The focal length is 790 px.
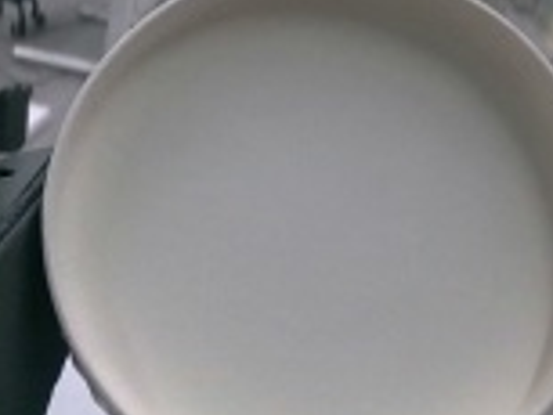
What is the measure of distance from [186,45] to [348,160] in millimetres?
23

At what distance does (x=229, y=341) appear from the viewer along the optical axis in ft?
0.274

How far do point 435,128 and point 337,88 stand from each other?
0.039 ft

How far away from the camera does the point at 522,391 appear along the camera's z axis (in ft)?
0.276

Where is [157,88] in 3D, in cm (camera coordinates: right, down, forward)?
(-1.4, -1.4, 8.9)

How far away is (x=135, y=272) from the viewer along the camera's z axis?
0.085 meters

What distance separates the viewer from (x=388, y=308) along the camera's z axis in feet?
0.281

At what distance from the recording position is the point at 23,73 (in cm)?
261.0

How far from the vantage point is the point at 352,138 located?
9.1 centimetres

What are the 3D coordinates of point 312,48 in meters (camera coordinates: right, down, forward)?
(0.004, -0.019, 0.091)

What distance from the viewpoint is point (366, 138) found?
0.297 ft

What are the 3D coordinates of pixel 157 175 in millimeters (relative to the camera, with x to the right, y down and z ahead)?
(-13, -4, 88)

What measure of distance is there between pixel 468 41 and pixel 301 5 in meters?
0.019

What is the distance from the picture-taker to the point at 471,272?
0.284ft

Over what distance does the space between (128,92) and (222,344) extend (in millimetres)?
30

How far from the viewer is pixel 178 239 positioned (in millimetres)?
86
